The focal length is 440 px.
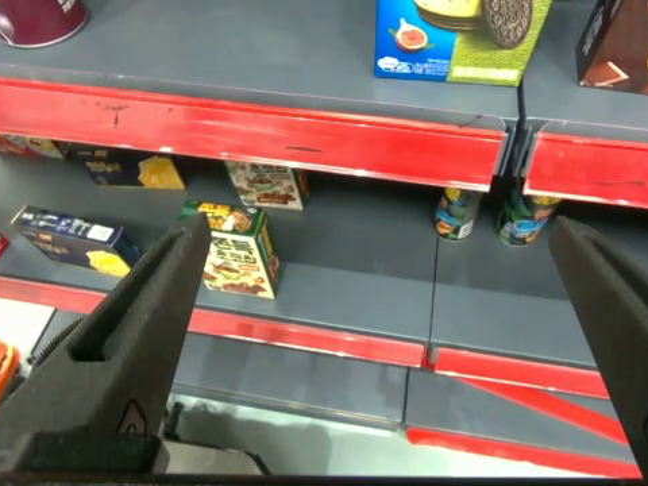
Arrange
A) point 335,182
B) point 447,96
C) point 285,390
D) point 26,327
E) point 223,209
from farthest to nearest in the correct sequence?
point 26,327 → point 285,390 → point 335,182 → point 223,209 → point 447,96

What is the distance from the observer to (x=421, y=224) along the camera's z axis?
2.243ft

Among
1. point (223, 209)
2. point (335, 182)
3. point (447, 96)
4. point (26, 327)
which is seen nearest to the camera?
point (447, 96)

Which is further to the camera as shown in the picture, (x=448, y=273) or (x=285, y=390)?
(x=285, y=390)

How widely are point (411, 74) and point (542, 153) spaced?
0.297 ft

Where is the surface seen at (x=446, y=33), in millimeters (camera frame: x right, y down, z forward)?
(67, -115, 238)

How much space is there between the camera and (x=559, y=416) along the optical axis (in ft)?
2.778

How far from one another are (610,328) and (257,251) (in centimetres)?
47.7

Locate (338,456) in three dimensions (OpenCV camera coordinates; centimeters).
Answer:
(3.0, 46.1, 94.7)

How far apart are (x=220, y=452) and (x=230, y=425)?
82mm

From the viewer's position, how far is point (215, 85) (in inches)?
10.87

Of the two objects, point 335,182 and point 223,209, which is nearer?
point 223,209

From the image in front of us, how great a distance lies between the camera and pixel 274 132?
27.0 cm

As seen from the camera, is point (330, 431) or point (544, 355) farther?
point (330, 431)

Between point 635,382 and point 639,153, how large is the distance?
0.657 feet

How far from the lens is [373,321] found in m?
0.608

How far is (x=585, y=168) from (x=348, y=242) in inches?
17.94

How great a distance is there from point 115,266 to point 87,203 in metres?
0.178

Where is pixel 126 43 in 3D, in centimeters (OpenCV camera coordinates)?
(-13.7, -13.9, 31.3)

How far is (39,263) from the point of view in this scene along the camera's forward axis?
719 millimetres

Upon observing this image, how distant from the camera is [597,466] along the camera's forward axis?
824 mm

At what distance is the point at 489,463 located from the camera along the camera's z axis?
904mm

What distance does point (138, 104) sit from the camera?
0.920 ft
